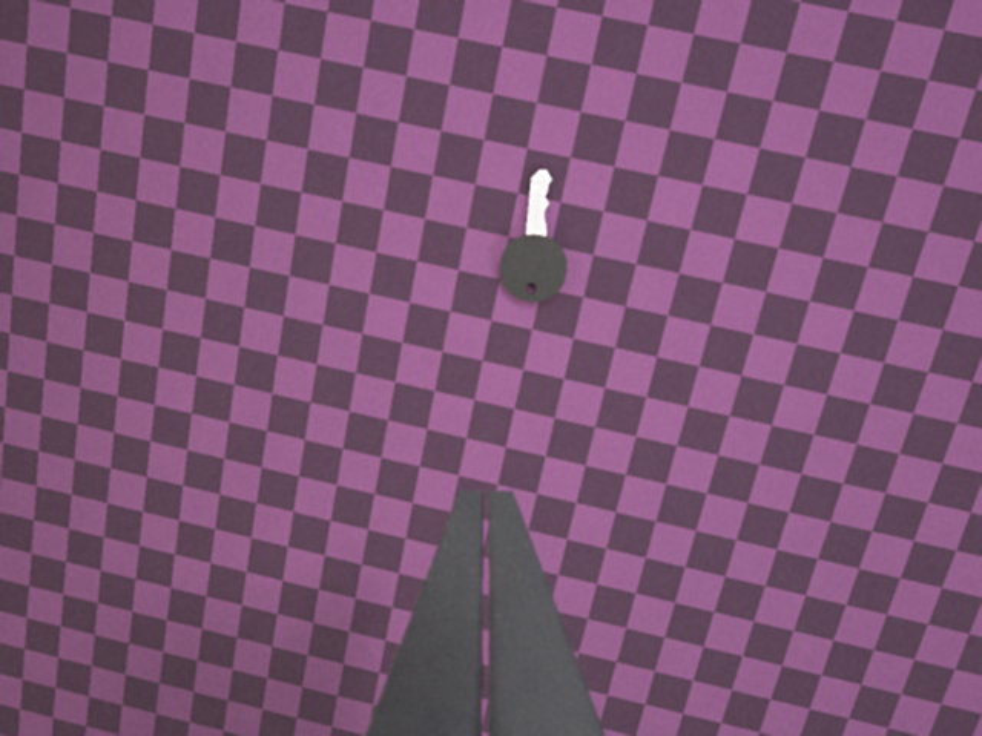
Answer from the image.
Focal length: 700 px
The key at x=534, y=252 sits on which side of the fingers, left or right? Compared with the jaws, the key at x=534, y=252 is off to the right.
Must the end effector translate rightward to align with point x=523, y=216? yes
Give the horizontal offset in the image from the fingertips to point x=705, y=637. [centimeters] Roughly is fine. For the fingers to line up with point x=705, y=637, the hand should shift 9 cm to the right.
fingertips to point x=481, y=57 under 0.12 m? no
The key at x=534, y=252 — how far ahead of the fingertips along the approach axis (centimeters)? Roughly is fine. The key at x=534, y=252 lies ahead of the gripper tips, along the gripper axis, by 14 cm.
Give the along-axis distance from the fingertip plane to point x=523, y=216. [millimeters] Looking down the gripper's axis, the fingertips are behind point x=523, y=216 by 153 mm.
